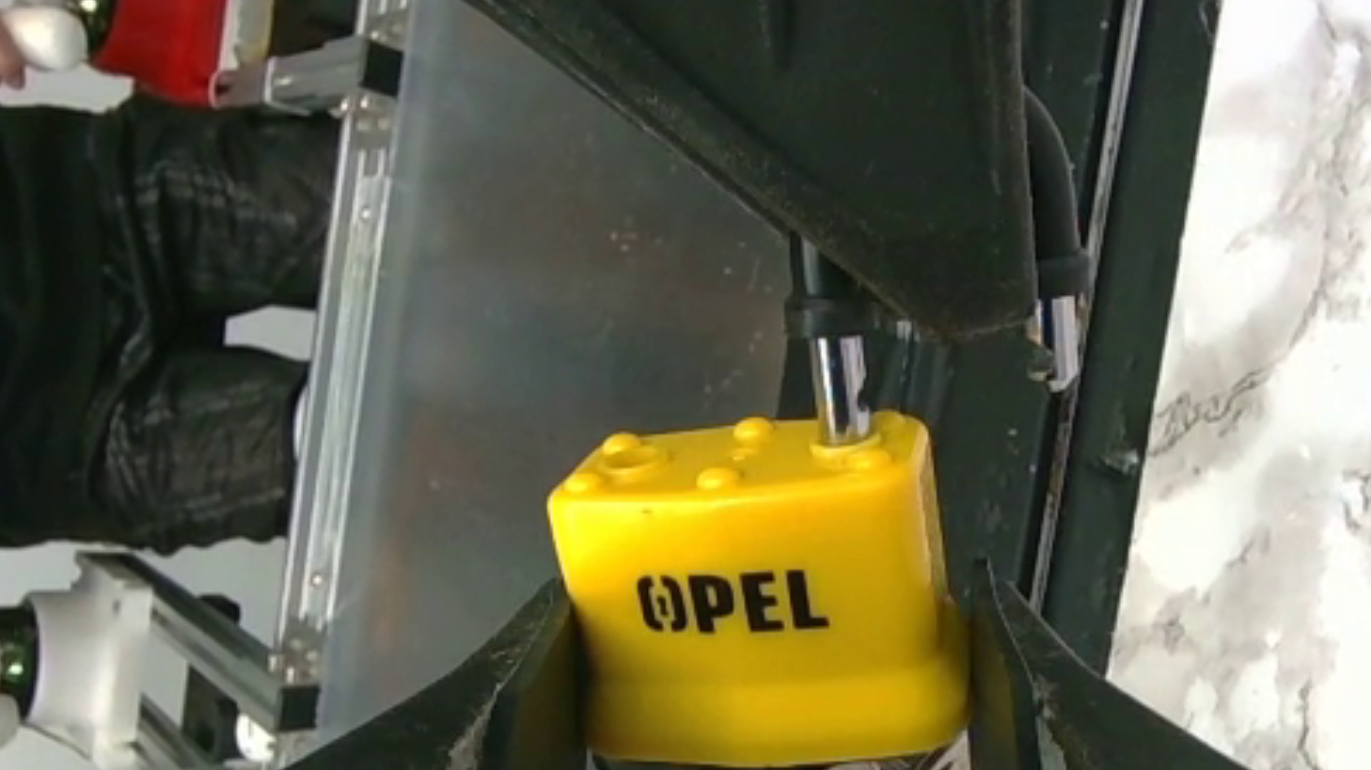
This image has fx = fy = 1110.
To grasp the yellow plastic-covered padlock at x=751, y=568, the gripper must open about 4.3 cm.
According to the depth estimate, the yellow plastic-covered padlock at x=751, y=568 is 12.2 cm from the camera.
